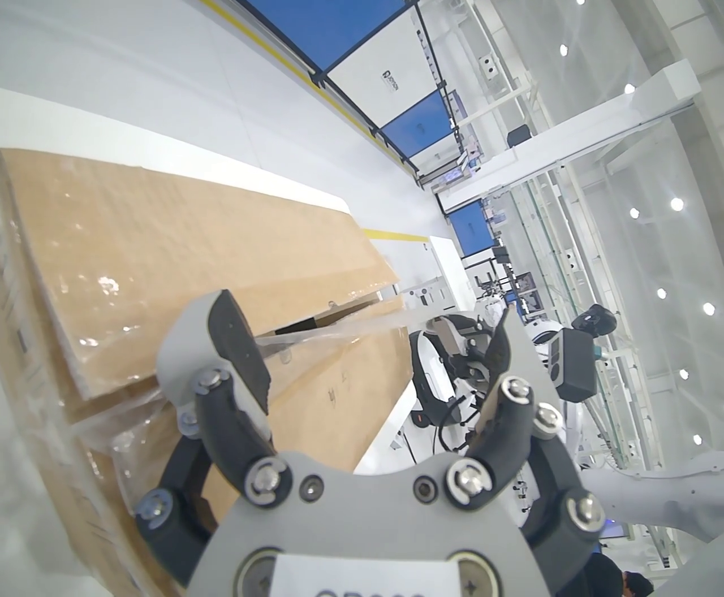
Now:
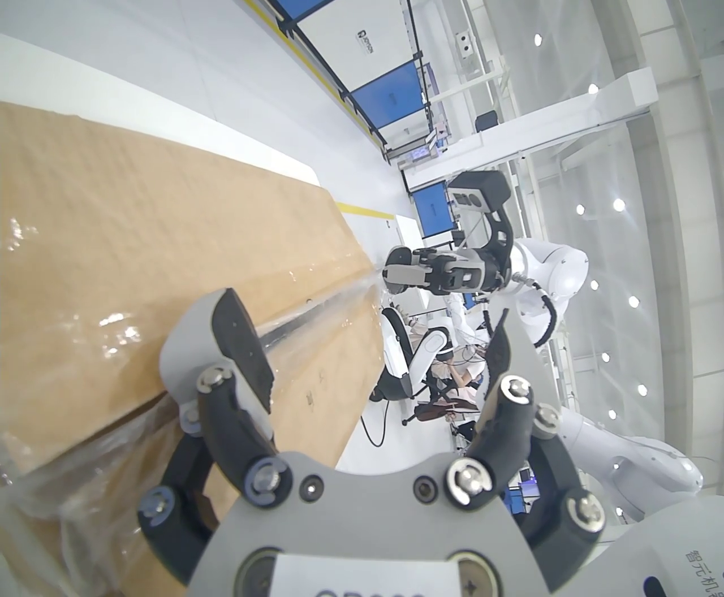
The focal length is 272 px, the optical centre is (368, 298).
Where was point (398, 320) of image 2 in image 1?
[440, 343]
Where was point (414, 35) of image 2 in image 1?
[437, 67]
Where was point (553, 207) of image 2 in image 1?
[603, 214]
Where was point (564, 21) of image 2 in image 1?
[587, 28]
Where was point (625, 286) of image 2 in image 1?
[697, 292]
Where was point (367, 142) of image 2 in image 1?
[400, 171]
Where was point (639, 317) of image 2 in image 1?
[717, 326]
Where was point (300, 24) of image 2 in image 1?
[329, 74]
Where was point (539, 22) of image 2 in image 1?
[563, 33]
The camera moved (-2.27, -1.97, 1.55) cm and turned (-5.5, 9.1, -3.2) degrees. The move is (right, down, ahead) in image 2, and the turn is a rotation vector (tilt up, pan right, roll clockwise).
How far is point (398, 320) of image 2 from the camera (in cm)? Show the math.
Match in image 1: (440, 343)
Lens distortion: small
With the camera's turn undone = (440, 343) rotated by (5.5, -9.1, 3.2) degrees = (393, 318)
Parallax in x = 393 - 398 = -5 px, too small to triangulate
Depth ≈ 229.7 cm
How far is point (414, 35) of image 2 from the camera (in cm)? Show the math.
Match in image 1: (437, 67)
Lens distortion: too large to triangulate
Depth ≈ 284.3 cm
